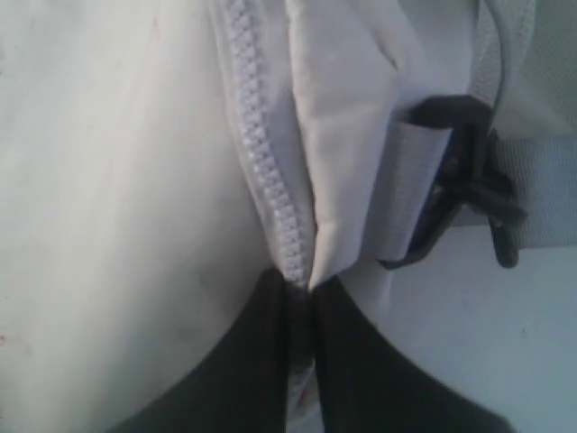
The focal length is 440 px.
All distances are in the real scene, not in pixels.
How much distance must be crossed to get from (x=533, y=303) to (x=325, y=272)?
0.512 feet

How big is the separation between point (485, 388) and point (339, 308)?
0.557ft

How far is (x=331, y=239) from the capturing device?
10.9 cm

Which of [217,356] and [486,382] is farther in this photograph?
[486,382]

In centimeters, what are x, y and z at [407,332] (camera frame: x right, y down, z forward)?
(6.3, 7.1, 23.5)

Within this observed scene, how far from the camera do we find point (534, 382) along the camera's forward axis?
0.217 metres

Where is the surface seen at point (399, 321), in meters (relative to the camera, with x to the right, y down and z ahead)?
(0.059, 0.066, 0.236)

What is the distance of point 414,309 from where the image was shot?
234mm

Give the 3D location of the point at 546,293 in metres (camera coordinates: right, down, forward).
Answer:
(0.124, 0.046, 0.214)

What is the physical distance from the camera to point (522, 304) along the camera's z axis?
0.218 meters

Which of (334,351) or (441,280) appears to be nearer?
(334,351)

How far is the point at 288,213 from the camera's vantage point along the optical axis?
10.8 cm

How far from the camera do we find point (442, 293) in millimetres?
229

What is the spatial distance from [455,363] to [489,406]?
25 mm

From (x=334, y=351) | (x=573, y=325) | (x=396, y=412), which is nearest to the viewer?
(x=396, y=412)

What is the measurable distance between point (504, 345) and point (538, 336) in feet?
0.053

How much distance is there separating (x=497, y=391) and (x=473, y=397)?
0.038 ft

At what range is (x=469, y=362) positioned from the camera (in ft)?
0.741

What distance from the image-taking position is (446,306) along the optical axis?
0.749 feet

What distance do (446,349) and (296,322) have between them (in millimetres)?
162

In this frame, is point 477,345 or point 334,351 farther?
point 477,345

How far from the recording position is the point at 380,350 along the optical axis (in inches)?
3.15

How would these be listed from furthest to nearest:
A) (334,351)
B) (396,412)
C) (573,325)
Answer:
(573,325), (334,351), (396,412)
